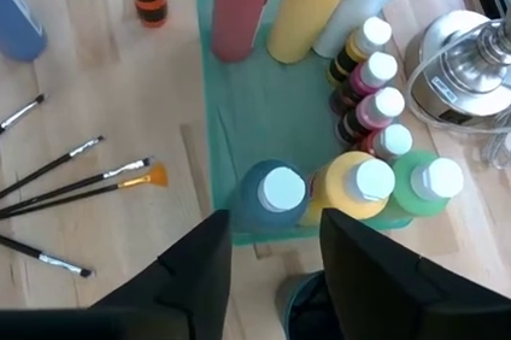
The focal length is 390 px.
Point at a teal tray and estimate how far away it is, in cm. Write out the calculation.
Pixel: (269, 115)
Edge pixels: (205, 95), (329, 86)
Size in the image = √((329 − 205)² + (95 − 86)²) = 124 px
Real size ≈ 14.0 cm
Depth = focal length × real size ÷ size in the image = 390 × 14.0 ÷ 124 = 44.0 cm
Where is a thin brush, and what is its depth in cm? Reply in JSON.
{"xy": [157, 177], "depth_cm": 39.9}
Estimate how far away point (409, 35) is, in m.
0.47
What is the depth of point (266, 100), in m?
0.43
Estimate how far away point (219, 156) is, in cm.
41.3
